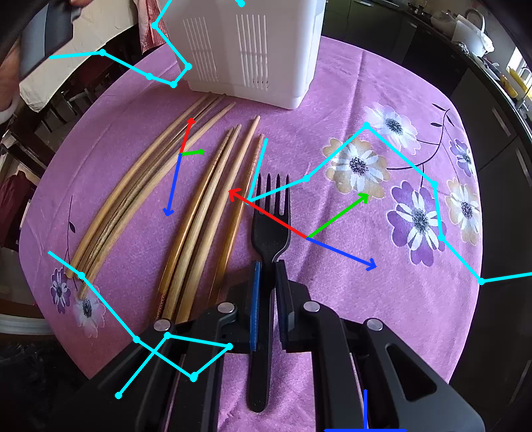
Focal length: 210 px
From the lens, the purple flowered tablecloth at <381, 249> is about 5 inches away.
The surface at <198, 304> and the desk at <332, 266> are 4 inches apart.
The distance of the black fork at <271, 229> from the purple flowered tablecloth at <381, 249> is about 3 inches.
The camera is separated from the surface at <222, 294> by 5 inches.
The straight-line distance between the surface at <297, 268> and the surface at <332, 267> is 1 inch.
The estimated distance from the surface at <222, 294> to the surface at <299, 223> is 3 inches.
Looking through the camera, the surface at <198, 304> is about 5 inches away.
